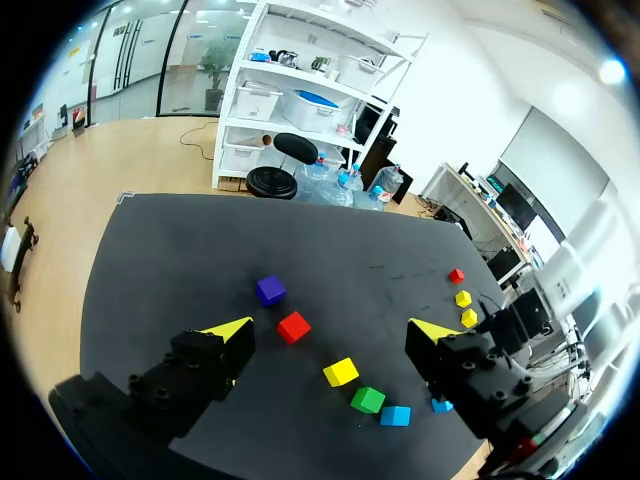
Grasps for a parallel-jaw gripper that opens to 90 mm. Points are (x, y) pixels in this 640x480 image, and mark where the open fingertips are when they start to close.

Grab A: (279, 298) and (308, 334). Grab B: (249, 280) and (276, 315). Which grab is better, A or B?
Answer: B

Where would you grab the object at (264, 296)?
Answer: [[244, 304], [291, 285]]

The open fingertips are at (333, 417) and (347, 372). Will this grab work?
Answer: No

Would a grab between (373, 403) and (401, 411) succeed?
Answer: No

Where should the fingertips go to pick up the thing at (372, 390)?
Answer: [[351, 422], [373, 380]]

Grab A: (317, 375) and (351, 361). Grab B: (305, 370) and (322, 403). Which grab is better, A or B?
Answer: A

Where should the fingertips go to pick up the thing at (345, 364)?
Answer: [[326, 399], [347, 349]]

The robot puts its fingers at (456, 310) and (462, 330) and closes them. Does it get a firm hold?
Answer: No

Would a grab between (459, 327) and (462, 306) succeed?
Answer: No

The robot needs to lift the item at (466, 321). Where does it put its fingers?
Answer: [[458, 313], [473, 328]]

